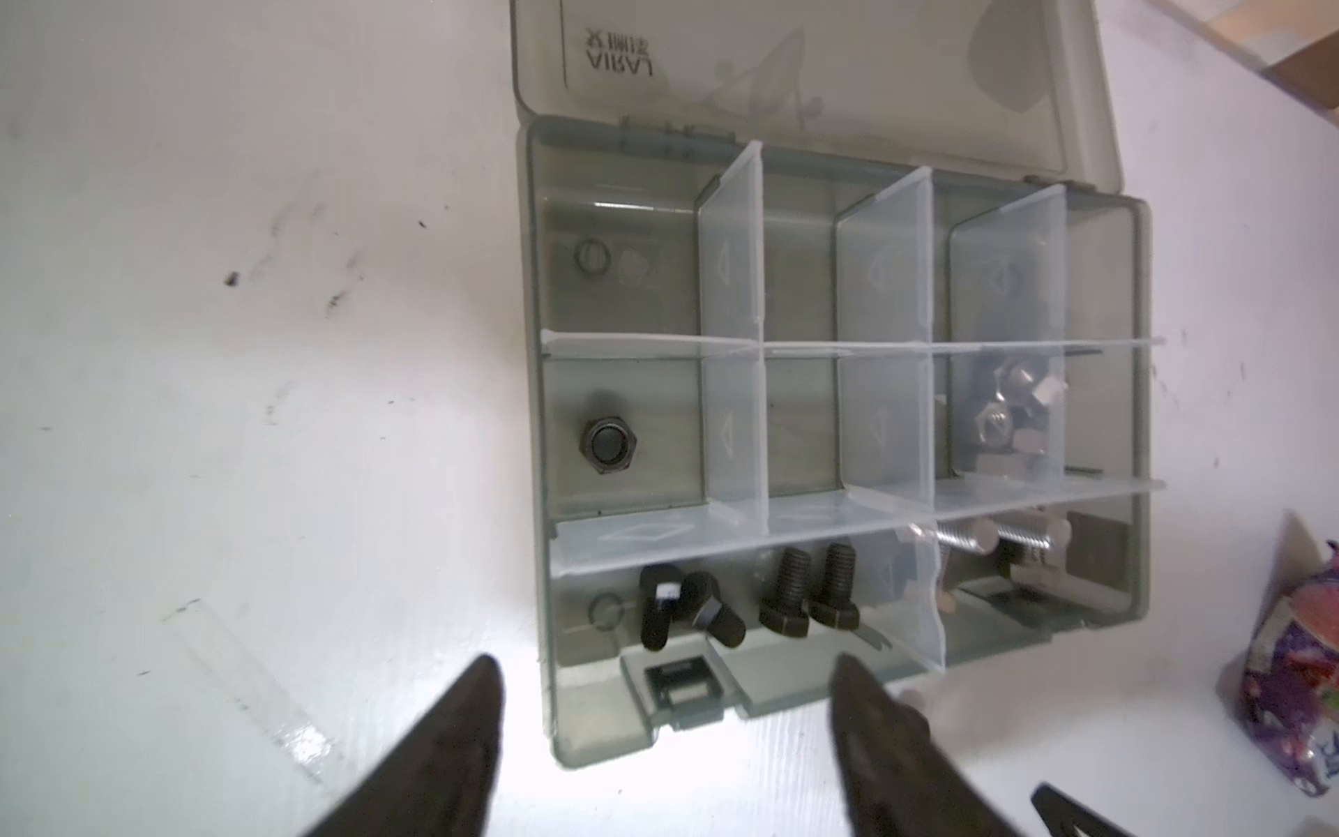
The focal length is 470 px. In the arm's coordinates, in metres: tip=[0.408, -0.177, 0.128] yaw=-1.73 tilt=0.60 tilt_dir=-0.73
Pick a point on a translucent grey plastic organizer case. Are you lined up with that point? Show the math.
Translucent grey plastic organizer case: at (594, 725)
Where the gripper would land if it went straight down: (577, 549)
Gap right in the picture ≈ 0.001 m
Gap up in the picture ≈ -0.051 m
Picture right, in the arm's axes = (cos(yaw), sin(yaw)) = (cos(-1.73), sin(-1.73)) = (-0.159, -0.987)
Picture up, in the arm's axes = (-sin(yaw), cos(yaw)) = (0.987, -0.159)
Move = gap right × picture right + gap up × picture up = 0.001 × (-0.159, -0.987) + (-0.051) × (0.987, -0.159) = (-0.050, 0.007) m
New position = tip + move = (0.408, -0.177) + (-0.050, 0.007) = (0.358, -0.170) m
Length of the move = √((-0.050)² + 0.007²) = 0.050 m
Lined up (within 0.02 m)? 0.050 ≥ 0.02, so no
